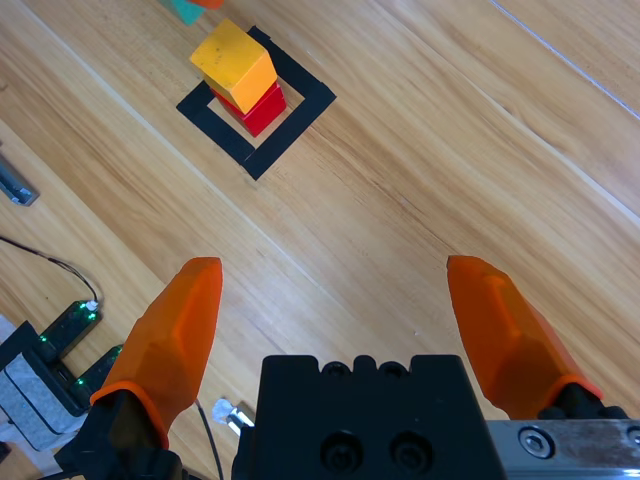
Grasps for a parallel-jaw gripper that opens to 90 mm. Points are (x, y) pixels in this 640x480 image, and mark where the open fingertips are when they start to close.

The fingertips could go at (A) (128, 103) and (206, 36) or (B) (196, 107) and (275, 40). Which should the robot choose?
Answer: B

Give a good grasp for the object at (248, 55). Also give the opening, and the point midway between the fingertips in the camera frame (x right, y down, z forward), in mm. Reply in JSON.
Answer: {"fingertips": [[195, 113], [281, 40]], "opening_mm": 86, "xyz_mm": [-61, -130, 295]}

